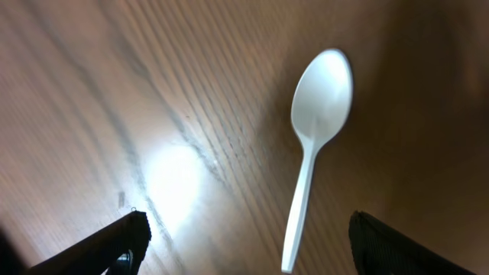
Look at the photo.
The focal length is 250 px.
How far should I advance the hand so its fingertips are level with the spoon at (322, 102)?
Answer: Still 0.089 m.
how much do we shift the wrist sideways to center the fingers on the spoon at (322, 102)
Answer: Approximately 0.051 m right.
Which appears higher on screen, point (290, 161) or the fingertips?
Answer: Point (290, 161) is higher in the image.
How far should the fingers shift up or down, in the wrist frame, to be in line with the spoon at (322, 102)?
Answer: Estimate: 0.020 m up.
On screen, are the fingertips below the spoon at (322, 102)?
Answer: Yes.
